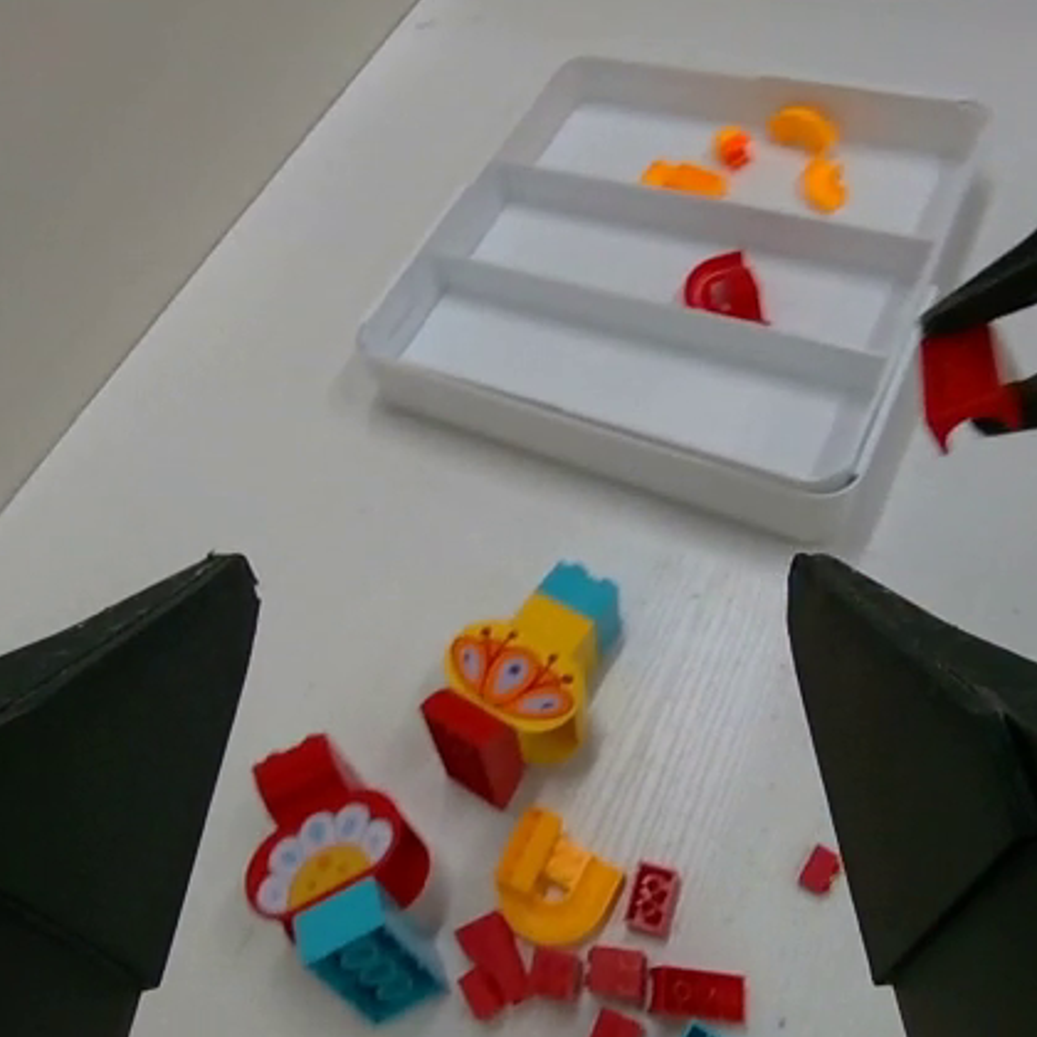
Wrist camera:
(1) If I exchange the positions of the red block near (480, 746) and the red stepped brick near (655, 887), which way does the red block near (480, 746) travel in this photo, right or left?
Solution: right
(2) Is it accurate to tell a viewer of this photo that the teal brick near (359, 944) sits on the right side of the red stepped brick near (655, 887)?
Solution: no
